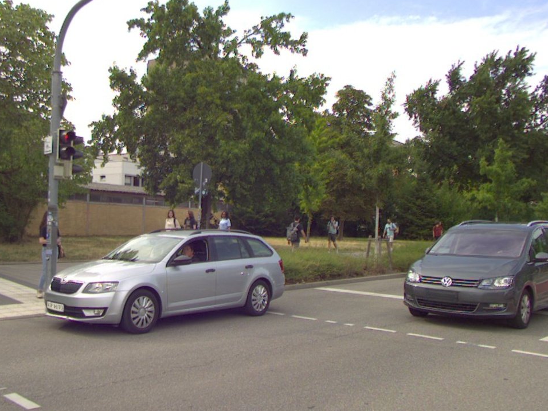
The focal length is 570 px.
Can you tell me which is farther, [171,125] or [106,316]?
[171,125]

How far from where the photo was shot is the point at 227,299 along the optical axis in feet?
30.7

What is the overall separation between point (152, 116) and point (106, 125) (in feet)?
18.4

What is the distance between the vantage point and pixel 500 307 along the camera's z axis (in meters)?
9.51

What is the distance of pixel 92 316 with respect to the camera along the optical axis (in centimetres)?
759

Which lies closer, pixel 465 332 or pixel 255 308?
pixel 465 332

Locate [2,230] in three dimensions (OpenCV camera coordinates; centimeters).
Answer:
(-1131, 96, 2222)

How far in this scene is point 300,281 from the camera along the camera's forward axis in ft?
49.7

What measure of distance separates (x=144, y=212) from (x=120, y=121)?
13.0 metres

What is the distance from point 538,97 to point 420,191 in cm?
1342

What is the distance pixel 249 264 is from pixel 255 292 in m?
0.51

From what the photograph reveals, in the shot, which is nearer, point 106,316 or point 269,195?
point 106,316

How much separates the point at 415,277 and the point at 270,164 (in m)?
14.7

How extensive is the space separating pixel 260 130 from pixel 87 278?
54.4 feet

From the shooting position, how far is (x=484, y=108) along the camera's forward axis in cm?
5767

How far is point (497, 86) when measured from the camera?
191ft

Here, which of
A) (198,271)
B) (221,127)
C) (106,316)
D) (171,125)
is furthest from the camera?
(171,125)

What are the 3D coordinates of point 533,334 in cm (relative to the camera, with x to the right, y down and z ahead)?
(362, 179, 901)

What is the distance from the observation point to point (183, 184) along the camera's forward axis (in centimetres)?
2413

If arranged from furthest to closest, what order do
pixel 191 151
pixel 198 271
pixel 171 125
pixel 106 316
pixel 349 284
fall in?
pixel 191 151 → pixel 171 125 → pixel 349 284 → pixel 198 271 → pixel 106 316

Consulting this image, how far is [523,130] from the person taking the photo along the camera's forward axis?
191 ft

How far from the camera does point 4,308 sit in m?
9.02

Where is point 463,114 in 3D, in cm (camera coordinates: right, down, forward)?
(1822, -865, 6184)
